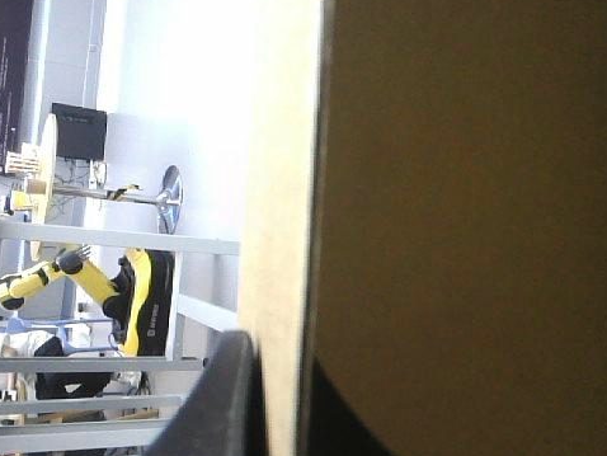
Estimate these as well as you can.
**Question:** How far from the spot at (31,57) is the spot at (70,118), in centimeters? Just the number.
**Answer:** 53.8

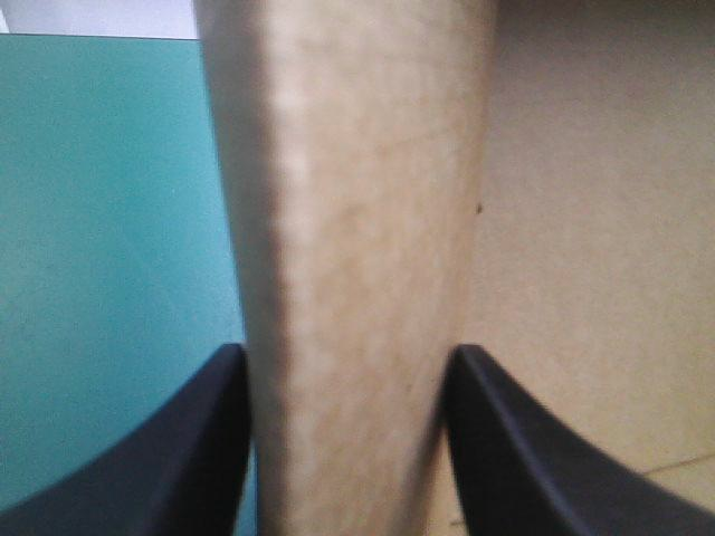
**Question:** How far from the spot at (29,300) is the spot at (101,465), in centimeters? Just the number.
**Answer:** 35.9

